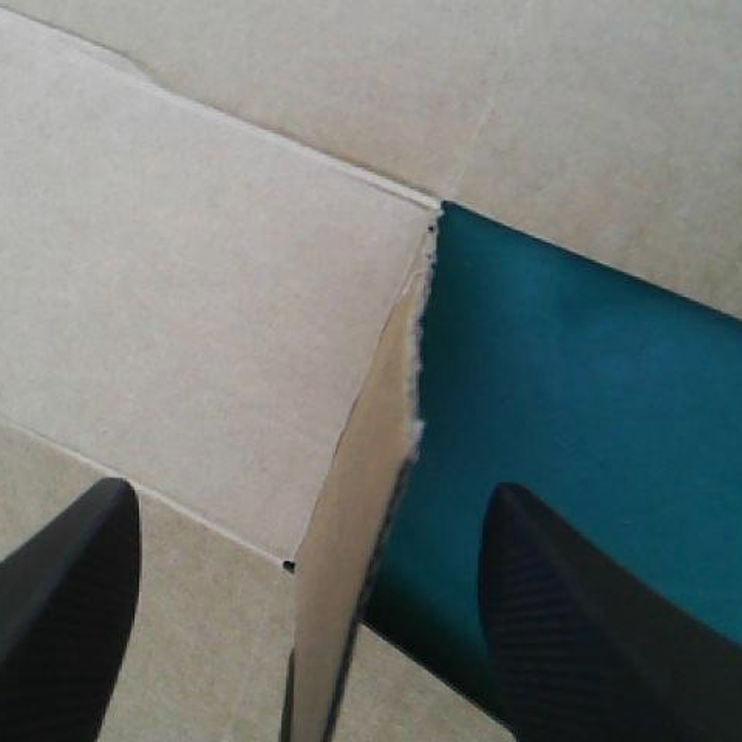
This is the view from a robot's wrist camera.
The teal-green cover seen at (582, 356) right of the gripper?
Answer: yes
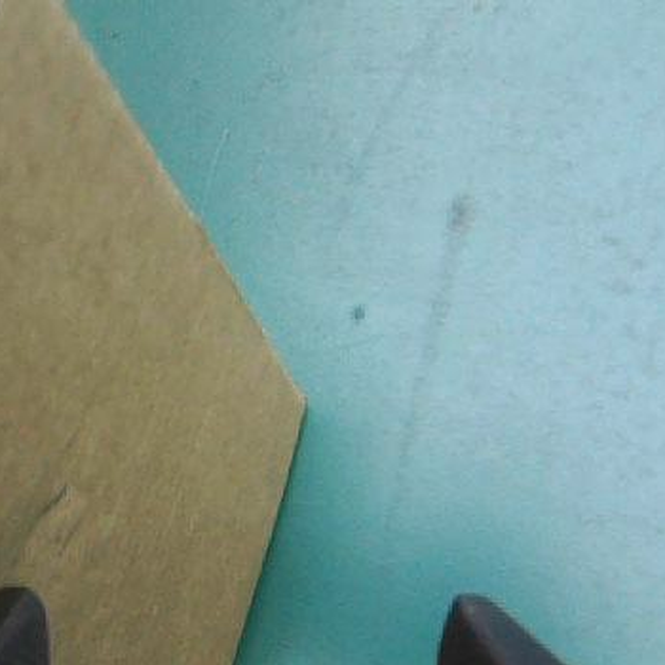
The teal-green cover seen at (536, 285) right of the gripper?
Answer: yes
